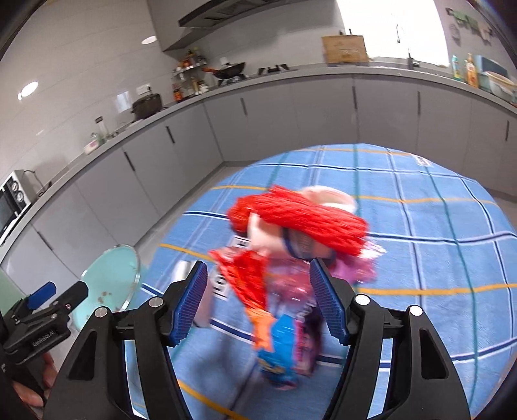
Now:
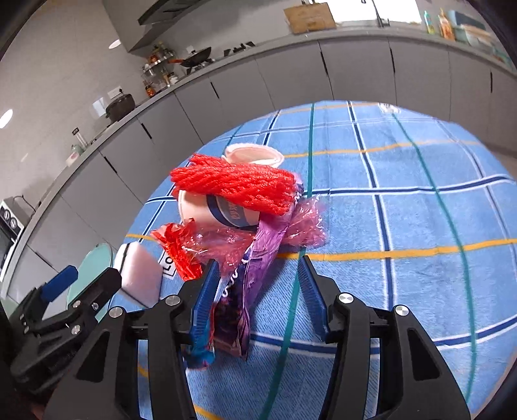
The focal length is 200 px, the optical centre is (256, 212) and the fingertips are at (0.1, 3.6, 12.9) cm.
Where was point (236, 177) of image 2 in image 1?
[326, 219]
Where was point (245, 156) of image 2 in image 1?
[322, 197]
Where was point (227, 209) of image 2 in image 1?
[299, 243]
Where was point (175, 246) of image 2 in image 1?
[244, 272]
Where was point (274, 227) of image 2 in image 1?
[347, 265]
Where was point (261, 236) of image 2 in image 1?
[339, 271]
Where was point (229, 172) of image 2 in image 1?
[319, 213]
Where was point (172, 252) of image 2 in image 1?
[237, 276]
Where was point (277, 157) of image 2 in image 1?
[351, 204]
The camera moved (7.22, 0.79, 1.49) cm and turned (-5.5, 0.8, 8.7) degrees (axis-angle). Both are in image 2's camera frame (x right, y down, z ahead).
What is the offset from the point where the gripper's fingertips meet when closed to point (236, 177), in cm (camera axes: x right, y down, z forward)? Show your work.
In image 1: (326, 219)
Lens distortion: small
With the camera's turn undone = (326, 219) rotated by (5.5, -0.8, -8.7) degrees = (322, 189)
Parallax in x = 322 - 236 = 86 px
Pixels from centre = 322 - 256 = 66 px
Depth = (focal length * move right - pixels from centre * move ahead) / parallax = (200 * 7.22 - 66 * 1.49) / 86 = (1444 - 98.34) / 86 = 1345.66 / 86 = 15.6 cm
Right of the camera = (x - centre x) * depth / focal length = (236 - 256) * 15.6 / 200 = -1.6 cm
Down from the camera = (y - centre y) * depth / focal length = (177 - 212) * 15.6 / 200 = -2.7 cm
From the fingertips = (right, down, depth) - fingertips = (-1.6, -2.7, 15.6) - (0.1, 3.6, 12.9) = (-1.7, -6.3, 2.7) cm
Between the fingers? no
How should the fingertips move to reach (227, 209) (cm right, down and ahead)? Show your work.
In image 1: (299, 243)
Lens distortion: small
With the camera's turn undone = (299, 243) rotated by (5.5, -0.8, -8.7) degrees = (298, 217)
Parallax in x = 298 - 227 = 71 px
Pixels from centre = 298 - 256 = 42 px
Depth = (focal length * move right - pixels from centre * move ahead) / parallax = (200 * 7.22 - 42 * 1.49) / 71 = (1444 - 62.58) / 71 = 1381.42 / 71 = 19.5 cm
Right of the camera = (x - centre x) * depth / focal length = (227 - 256) * 19.5 / 200 = -2.8 cm
Down from the camera = (y - centre y) * depth / focal length = (209 - 212) * 19.5 / 200 = -0.3 cm
From the fingertips = (right, down, depth) - fingertips = (-2.8, -0.3, 19.5) - (0.1, 3.6, 12.9) = (-2.9, -3.9, 6.6) cm
Between the fingers? no
